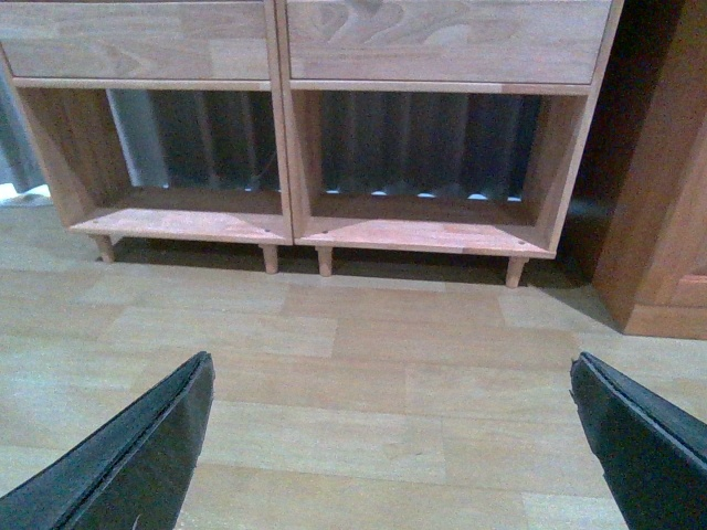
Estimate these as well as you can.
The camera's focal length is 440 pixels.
What's the distance to the darker wooden cabinet near (663, 199) from the camera position?
[a] 48.1 cm
[b] 80.6 cm
[c] 135.2 cm
[b]
What's the distance to the spot at pixel (62, 407) from the camera position?
[a] 78.2 cm
[b] 140.0 cm
[c] 250.9 cm
[a]
What's the distance to the spot at pixel (486, 423) from the camera position?
[a] 164.9 cm
[b] 75.6 cm
[b]
What's the distance to the spot at pixel (478, 202) from the camera position?
[a] 123.1 cm
[b] 226.3 cm
[a]
What's the distance to the spot at pixel (32, 67) from the camera position?
[a] 148.4 cm
[b] 52.8 cm
[c] 88.5 cm
[c]
What's the distance to the spot at pixel (499, 453) from the camera position?
[a] 115.3 cm
[b] 70.9 cm
[b]
